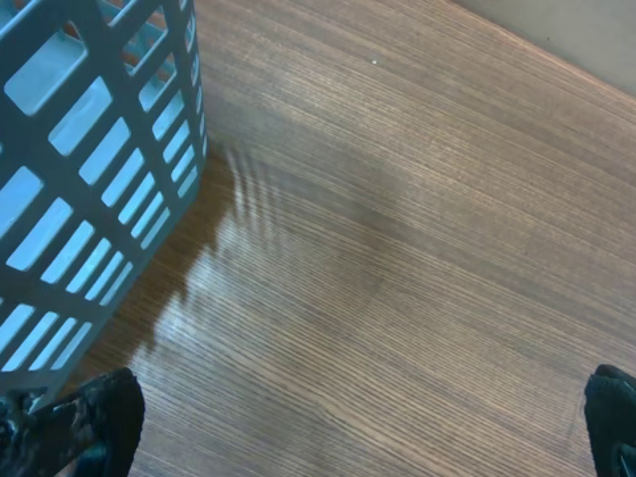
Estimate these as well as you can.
offset from gripper axis to the grey plastic lattice basket seen at (76, 138) = left 10.0 cm and up 3.9 cm
depth to the grey plastic lattice basket seen at (76, 138) = 14.7 cm
